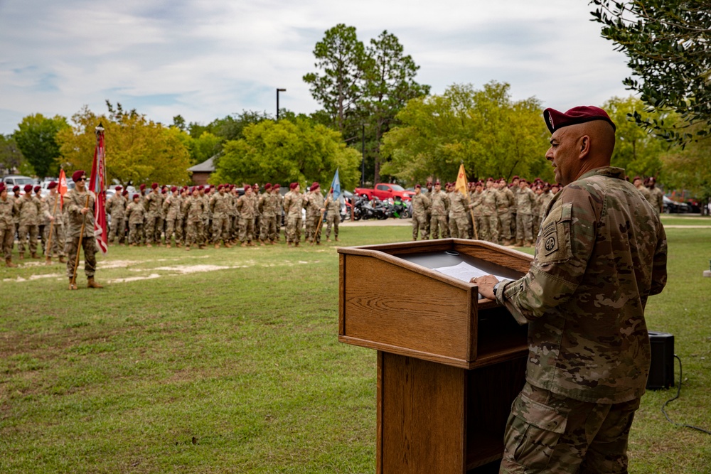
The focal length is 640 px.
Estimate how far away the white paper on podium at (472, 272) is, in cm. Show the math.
Endpoints: (433, 269), (510, 279)
Real size ≈ 37.4 cm
Size in the image = sqrt((510 - 433)^2 + (279 - 269)^2) = 78 px
Depth = focal length * real size / size in the image = 640 * 37.4 / 78 = 306.9 cm
